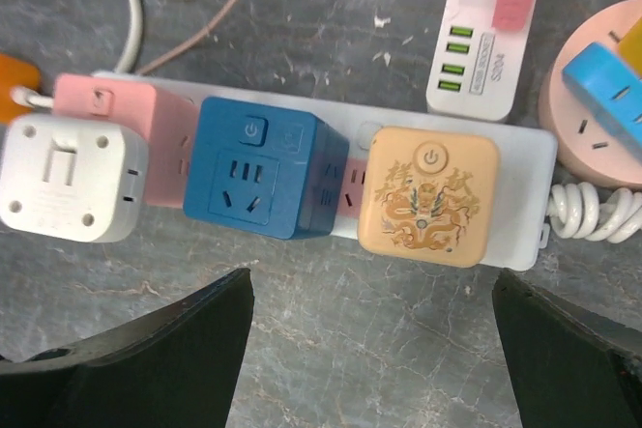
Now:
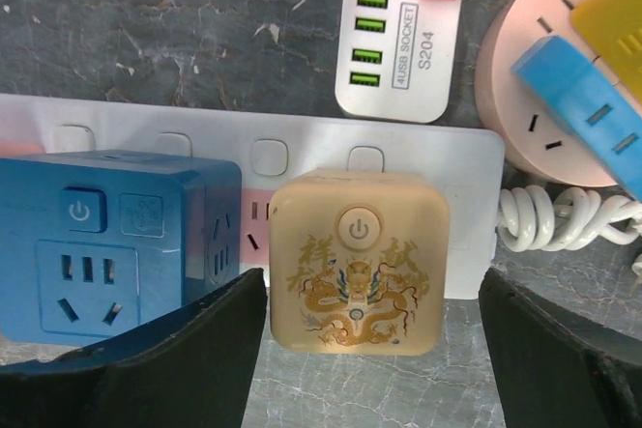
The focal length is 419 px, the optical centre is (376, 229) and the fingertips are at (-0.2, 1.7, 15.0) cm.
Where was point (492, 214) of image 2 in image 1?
[542, 193]
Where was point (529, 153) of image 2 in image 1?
[578, 150]
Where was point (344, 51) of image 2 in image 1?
[436, 66]
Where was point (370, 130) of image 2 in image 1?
[449, 122]
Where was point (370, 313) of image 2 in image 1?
[432, 224]
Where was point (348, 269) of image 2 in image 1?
[420, 188]
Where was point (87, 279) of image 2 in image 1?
[243, 178]
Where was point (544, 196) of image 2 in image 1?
[591, 188]
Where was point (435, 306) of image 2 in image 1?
[483, 226]
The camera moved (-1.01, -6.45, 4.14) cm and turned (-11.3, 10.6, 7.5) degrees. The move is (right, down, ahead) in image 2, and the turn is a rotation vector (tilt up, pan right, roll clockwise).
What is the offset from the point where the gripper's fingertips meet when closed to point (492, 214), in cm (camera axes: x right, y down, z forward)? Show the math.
In image 1: (542, 193)
Lens distortion: small
Corrected for the turn = (542, 193) rotated by (11.3, -10.6, -7.5) degrees = (451, 95)
Disparity in y = 95 - 214 = -119 px
Pixels from centre = 95 - 229 = -134 px
Depth = (focal length · move down - pixels from centre · move ahead) / disparity = (419 · (-6.45) - (-134) · 4.14) / (-119) = (-2702.55 - (-554.76)) / (-119) = -2147.79 / (-119) = 18.0 cm
Right of the camera = (x - centre x) · depth / focal length = (492 - 376) · 18.0 / 419 = 5.0 cm
Down from the camera = (y - centre y) · depth / focal length = (214 - 229) · 18.0 / 419 = -0.6 cm
Offset = (right, down, depth) - fingertips = (5.0, -0.6, 18.0) - (-0.2, 1.7, 15.0) = (5.2, -2.3, 3.0) cm
Would closing now pinch that exact spot? no
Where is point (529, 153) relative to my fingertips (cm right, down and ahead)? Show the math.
In image 1: (578, 150)
Lens distortion: small
Corrected for the turn = (578, 150) rotated by (11.3, -10.6, -7.5) degrees = (482, 47)
Disparity in y = 47 - 153 = -106 px
Pixels from centre = 47 - 229 = -182 px
Depth = (focal length · move down - pixels from centre · move ahead) / disparity = (419 · (-6.45) - (-182) · 4.14) / (-106) = (-2702.55 - (-753.48)) / (-106) = -1949.07 / (-106) = 18.4 cm
Right of the camera = (x - centre x) · depth / focal length = (529 - 376) · 18.4 / 419 = 6.7 cm
Down from the camera = (y - centre y) · depth / focal length = (153 - 229) · 18.4 / 419 = -3.3 cm
Offset = (right, down, depth) - fingertips = (6.7, -3.3, 18.4) - (-0.2, 1.7, 15.0) = (6.9, -5.0, 3.4) cm
Would closing now pinch that exact spot? no
